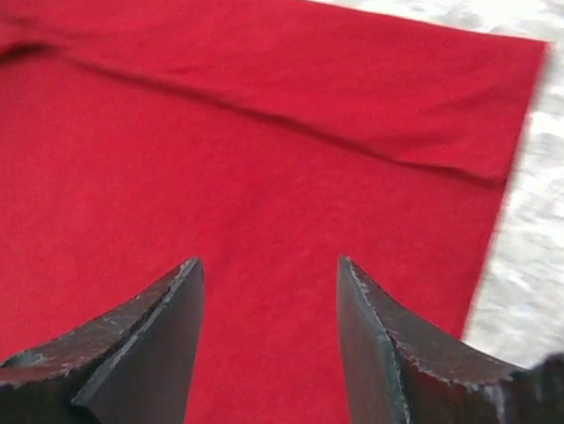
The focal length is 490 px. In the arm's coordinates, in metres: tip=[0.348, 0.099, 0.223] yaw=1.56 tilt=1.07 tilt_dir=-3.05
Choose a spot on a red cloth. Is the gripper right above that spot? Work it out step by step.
Red cloth: pixel (93, 123)
Going straight down, the gripper lands at: (332, 290)
Error right in the picture ≈ -0.196 m
Error up in the picture ≈ 0.136 m
Picture right, in the arm's axes = (cos(yaw), sin(yaw)) = (cos(1.56), sin(1.56)) = (0.011, 1.000)
Picture up, in the arm's axes = (-sin(yaw), cos(yaw)) = (-1.000, 0.011)
Move = error right * picture right + error up * picture up = -0.196 * (0.011, 1.000) + 0.136 * (-1.000, 0.011) = (-0.138, -0.195) m
New position = tip + move = (0.348, 0.099) + (-0.138, -0.195) = (0.210, -0.096) m
Distance to move = sqrt((-0.138)^2 + (-0.195)^2) = 0.239 m
Lined up (within 0.02 m)? 0.239 >= 0.02, so no
